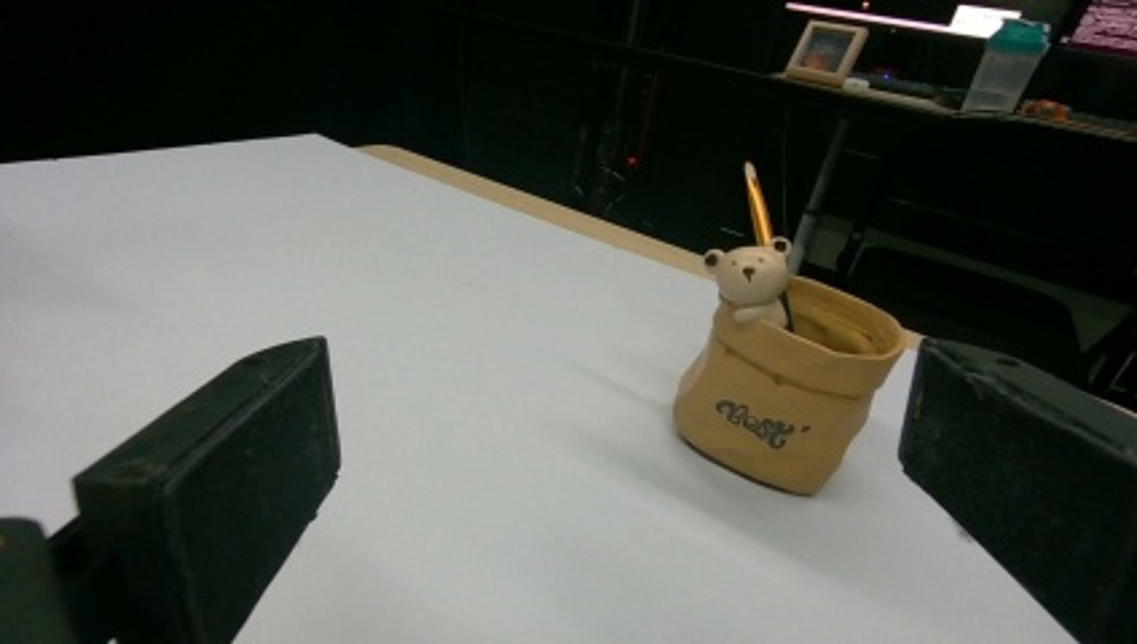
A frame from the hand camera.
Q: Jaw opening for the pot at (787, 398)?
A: 2.8 inches
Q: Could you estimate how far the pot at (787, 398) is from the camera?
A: 9.4 inches
